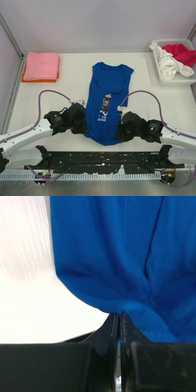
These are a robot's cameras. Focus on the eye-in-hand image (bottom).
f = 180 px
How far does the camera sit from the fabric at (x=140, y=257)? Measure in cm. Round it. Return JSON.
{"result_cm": 22}

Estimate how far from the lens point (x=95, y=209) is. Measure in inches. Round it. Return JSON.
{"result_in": 7}

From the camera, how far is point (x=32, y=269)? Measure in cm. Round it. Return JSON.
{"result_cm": 19}

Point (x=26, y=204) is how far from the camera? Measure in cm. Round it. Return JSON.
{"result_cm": 16}

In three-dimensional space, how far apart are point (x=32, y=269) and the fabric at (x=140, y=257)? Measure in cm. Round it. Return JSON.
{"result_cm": 12}

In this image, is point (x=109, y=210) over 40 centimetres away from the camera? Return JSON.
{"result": false}

